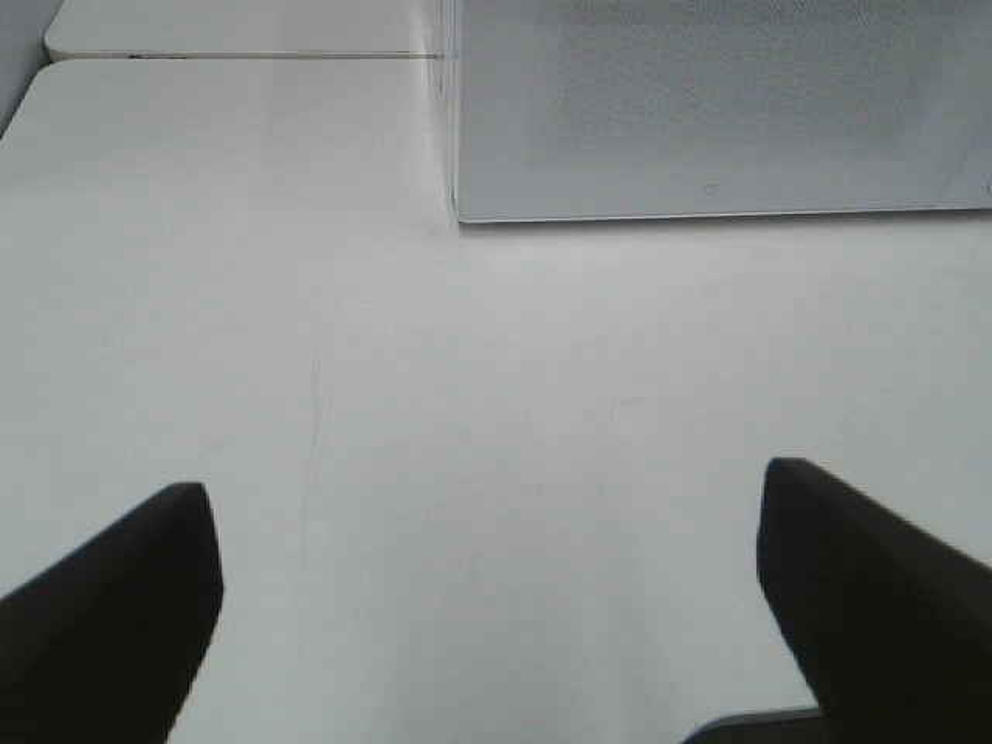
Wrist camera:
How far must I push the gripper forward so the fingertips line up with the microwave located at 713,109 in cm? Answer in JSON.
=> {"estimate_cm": 39.7}
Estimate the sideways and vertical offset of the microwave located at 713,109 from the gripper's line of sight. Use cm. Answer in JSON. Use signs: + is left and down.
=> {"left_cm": -14.3, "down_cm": -3.6}
